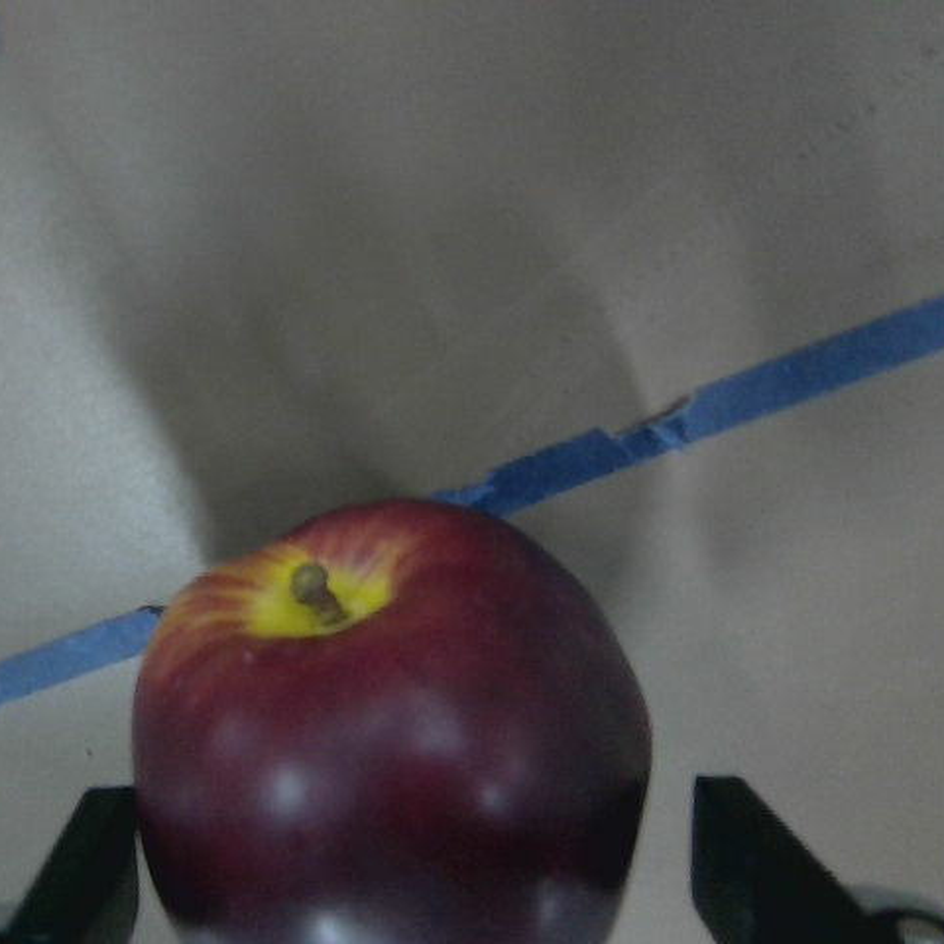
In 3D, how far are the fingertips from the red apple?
~5.3cm
